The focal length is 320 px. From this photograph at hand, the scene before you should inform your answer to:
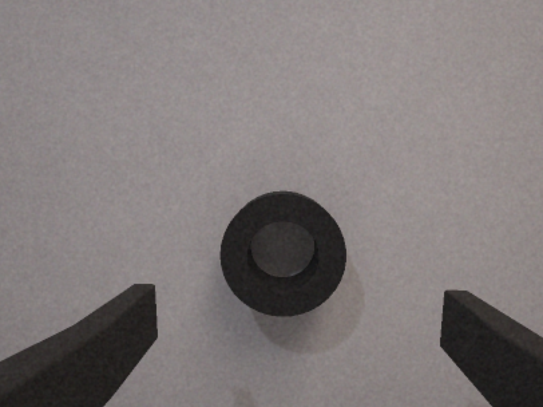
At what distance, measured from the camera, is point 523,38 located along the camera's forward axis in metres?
0.145

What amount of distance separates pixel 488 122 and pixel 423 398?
144mm

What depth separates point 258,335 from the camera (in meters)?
0.164

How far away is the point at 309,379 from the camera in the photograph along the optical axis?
166mm

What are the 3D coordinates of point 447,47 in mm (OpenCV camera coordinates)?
(80, -71, 146)

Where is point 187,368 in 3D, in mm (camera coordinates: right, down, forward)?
(-45, 89, 167)

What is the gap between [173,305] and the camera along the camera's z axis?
16.3cm

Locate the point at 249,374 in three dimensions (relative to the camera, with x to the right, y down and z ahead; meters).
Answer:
(-0.012, 0.091, 0.166)

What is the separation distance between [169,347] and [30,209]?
100mm

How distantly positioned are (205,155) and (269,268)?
64 mm

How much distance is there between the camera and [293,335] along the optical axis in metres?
0.163

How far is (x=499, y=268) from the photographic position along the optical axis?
156mm

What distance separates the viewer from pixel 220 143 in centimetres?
15.3

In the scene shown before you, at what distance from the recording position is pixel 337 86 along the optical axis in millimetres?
149

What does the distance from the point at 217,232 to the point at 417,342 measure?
0.118 m

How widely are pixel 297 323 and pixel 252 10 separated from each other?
0.501 ft

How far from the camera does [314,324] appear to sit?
6.39 inches
